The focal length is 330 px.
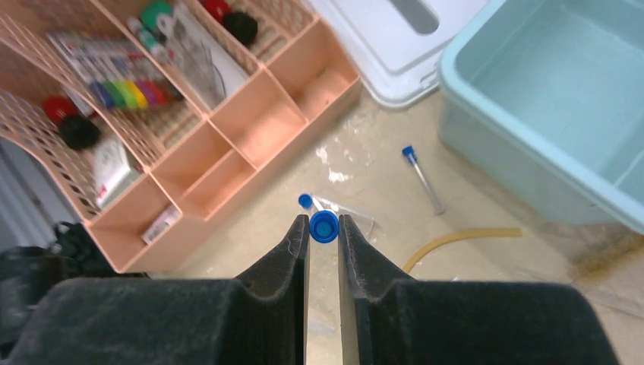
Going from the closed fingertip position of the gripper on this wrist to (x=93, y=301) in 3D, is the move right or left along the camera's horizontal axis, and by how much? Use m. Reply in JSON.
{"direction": "left", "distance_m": 0.022}

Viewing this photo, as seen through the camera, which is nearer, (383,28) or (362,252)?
(362,252)

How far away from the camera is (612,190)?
8.84 inches

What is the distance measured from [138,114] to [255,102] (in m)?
0.192

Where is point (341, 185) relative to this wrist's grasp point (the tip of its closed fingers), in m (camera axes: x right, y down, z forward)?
(0.017, -0.018, 0.247)

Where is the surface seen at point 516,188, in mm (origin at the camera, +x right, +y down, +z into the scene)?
(201, 0, 349)

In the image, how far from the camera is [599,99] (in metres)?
0.381

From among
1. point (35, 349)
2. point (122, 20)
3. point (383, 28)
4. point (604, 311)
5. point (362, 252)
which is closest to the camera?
point (35, 349)

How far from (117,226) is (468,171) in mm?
398

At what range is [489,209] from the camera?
37.1 centimetres

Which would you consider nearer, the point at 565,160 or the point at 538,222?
the point at 565,160

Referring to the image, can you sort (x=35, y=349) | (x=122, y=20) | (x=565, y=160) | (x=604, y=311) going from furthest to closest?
(x=122, y=20)
(x=604, y=311)
(x=565, y=160)
(x=35, y=349)

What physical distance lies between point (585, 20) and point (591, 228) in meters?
0.256

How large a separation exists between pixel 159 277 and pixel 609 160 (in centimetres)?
53.4

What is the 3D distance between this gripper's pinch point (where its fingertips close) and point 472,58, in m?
0.248

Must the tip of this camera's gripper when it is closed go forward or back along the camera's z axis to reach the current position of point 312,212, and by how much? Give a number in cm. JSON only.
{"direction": "forward", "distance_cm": 24.4}

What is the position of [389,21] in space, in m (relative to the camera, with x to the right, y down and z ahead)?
(0.080, -0.215, 0.425)

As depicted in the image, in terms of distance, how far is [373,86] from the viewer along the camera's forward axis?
1.331 ft

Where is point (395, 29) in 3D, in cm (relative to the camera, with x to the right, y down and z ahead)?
(8.6, -20.3, 42.1)

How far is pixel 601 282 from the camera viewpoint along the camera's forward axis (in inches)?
13.36

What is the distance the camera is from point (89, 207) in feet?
1.141

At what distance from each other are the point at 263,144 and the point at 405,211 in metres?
0.183

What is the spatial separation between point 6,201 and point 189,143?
31.8cm

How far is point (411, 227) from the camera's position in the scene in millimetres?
376

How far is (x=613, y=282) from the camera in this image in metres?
0.338

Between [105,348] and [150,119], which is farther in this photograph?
[150,119]

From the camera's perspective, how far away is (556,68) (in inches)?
15.56
